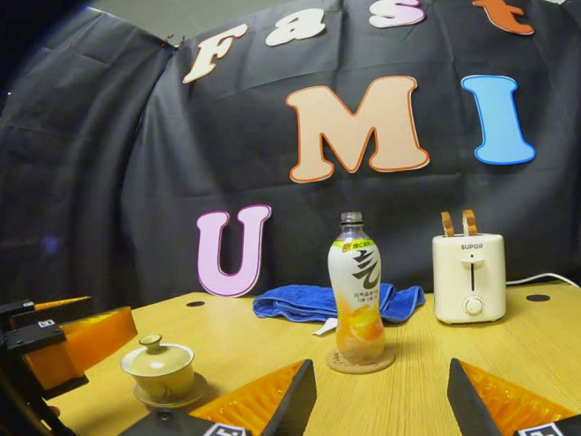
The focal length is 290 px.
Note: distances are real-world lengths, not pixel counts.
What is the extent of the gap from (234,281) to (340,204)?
41.5cm

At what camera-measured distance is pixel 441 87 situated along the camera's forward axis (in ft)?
1.986

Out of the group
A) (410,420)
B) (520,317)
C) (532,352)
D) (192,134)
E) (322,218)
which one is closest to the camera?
(410,420)

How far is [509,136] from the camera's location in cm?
51.8

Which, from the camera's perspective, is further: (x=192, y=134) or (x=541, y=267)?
(x=192, y=134)

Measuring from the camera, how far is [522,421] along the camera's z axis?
1.87 inches

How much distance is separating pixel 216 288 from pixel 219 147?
517mm

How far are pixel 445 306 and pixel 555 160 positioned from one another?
20.49 inches

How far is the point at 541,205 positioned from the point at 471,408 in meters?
0.674

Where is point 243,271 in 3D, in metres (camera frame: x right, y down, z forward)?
(-0.148, 0.175, 0.831)

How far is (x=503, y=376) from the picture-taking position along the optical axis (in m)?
0.192

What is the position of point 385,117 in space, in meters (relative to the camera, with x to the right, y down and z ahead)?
(0.229, -0.307, 0.675)

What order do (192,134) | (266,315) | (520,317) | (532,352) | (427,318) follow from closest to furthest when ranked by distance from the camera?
1. (532,352)
2. (520,317)
3. (427,318)
4. (266,315)
5. (192,134)

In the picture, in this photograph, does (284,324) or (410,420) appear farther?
(284,324)

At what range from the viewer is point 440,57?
1.989 feet

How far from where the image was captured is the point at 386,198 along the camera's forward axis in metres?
0.676

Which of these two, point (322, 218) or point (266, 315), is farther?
point (322, 218)

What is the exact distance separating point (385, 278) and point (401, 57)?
724 millimetres

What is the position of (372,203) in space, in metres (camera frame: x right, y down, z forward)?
(0.206, -0.045, 0.692)

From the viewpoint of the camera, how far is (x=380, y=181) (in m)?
0.681

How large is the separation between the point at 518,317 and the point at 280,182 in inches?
27.60

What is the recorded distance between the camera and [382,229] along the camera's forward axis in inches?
26.82

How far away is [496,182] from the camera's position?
0.541m
